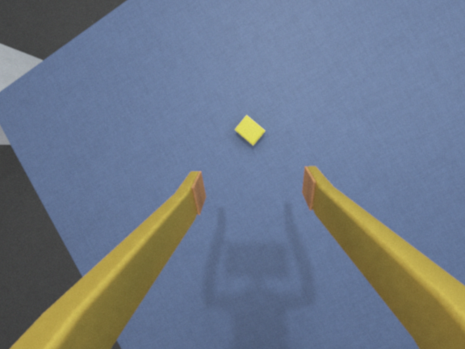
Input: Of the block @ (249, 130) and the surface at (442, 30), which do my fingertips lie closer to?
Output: The block @ (249, 130).
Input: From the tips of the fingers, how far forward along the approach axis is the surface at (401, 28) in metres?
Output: 0.129 m.
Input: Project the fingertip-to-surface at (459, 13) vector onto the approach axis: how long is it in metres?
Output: 0.129 m.
